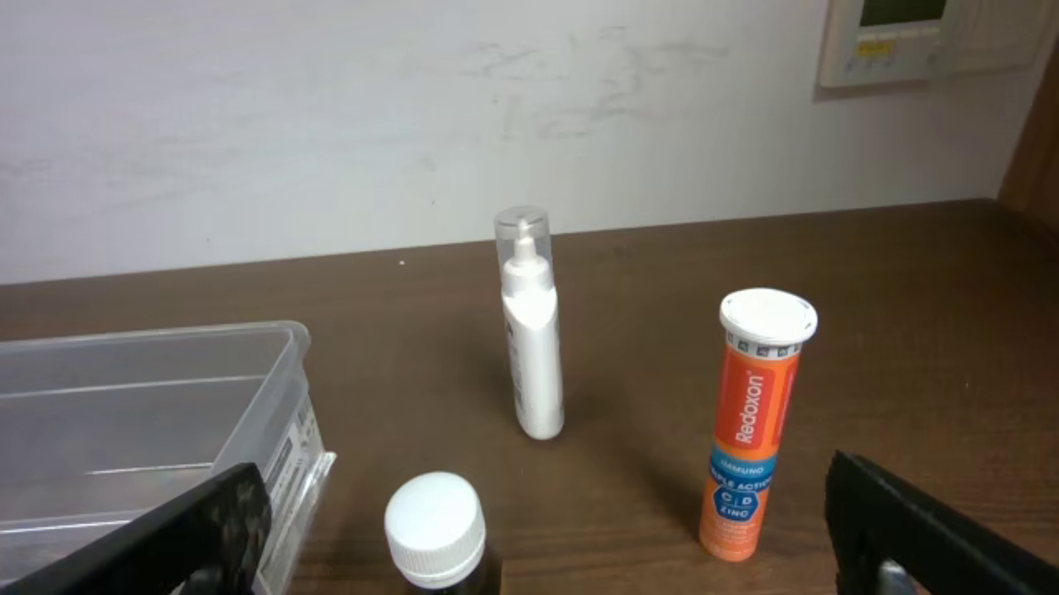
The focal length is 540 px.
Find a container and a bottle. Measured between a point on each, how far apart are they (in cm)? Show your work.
Container: at (766, 316), depth ≈ 20.3 cm
Bottle: at (447, 564), depth ≈ 16.3 cm
Gap across the image ≈ 13.7 cm
Depth gap = 20.3 - 16.3 = 4.0 cm
Total distance = √(gap across the image² + depth gap²) = √(13.7² + 4.0²) = 14.3 cm
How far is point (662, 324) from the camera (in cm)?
44.8
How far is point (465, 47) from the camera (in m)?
0.54
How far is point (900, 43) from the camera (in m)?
0.55
